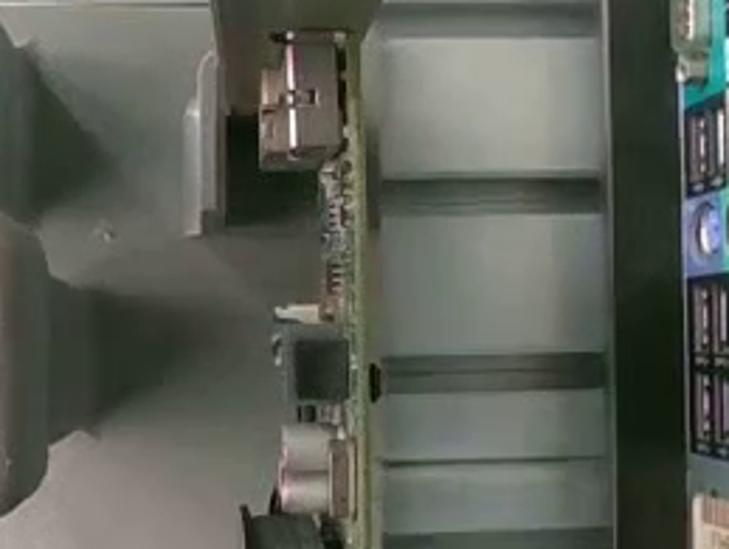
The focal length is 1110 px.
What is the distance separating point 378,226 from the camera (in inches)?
9.94

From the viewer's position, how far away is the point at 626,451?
239 millimetres

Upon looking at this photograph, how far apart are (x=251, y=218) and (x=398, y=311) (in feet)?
0.134

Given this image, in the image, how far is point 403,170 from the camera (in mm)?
254

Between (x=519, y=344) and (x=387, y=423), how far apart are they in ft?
0.114

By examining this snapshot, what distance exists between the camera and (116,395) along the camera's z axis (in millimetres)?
237

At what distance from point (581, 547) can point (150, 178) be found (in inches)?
5.00

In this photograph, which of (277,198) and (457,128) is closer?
(277,198)

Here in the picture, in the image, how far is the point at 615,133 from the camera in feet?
0.794

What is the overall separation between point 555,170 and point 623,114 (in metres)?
0.022

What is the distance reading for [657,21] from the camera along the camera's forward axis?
0.800 ft

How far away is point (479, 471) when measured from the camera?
9.90 inches

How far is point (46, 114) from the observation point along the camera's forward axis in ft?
0.787

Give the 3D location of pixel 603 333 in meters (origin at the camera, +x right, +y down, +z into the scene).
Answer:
(0.053, 0.014, 0.256)

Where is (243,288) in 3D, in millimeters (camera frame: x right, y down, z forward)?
(-27, 3, 243)

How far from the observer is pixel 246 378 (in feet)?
0.791

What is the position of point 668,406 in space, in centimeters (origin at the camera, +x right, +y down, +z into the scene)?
(6.3, 2.8, 23.9)

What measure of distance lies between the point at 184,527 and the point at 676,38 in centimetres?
14.6

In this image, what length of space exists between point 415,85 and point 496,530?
0.102m
